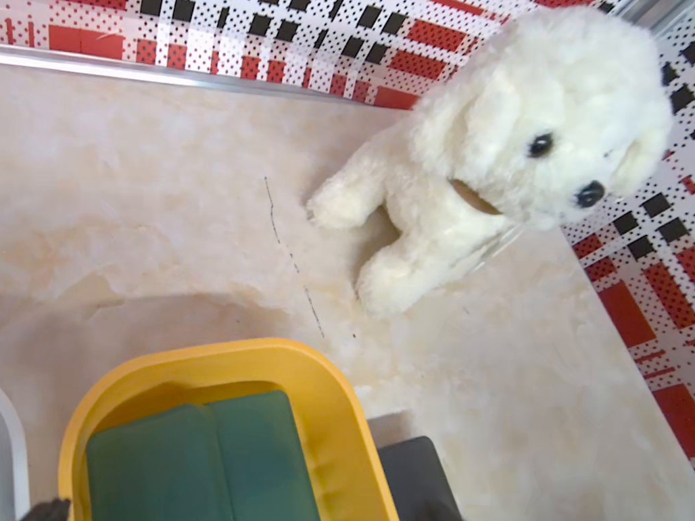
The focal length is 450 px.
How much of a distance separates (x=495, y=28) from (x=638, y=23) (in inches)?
6.12

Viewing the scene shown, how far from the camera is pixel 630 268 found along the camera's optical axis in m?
0.632

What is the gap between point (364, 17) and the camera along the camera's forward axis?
0.500 meters

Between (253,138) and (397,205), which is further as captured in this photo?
(253,138)

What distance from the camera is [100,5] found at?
1.235 ft

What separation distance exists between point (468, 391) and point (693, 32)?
0.447 meters

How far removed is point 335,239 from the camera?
41.7cm

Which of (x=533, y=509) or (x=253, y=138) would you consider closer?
(x=533, y=509)

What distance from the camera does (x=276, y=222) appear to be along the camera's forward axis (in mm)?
392

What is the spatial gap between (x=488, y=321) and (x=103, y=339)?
1.124 ft

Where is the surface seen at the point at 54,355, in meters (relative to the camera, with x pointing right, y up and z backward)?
(-0.182, -0.056, -0.250)

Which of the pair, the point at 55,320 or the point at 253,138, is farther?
the point at 253,138

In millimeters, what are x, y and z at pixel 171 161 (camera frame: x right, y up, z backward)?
(-149, 80, -364)

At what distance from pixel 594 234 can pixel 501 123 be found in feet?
1.434

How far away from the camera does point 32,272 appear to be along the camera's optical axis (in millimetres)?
264

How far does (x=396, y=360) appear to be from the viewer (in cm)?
38.8

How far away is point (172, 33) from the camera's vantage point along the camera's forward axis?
1.406 ft

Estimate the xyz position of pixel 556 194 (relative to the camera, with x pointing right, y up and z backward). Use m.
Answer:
(0.112, 0.035, -0.294)

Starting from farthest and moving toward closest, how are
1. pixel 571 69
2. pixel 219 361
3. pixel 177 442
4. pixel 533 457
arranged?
pixel 533 457
pixel 571 69
pixel 219 361
pixel 177 442

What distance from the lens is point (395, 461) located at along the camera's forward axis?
313 mm

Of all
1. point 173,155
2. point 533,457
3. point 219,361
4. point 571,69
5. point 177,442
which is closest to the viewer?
point 177,442

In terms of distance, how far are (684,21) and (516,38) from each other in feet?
1.376

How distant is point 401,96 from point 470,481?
41.7cm
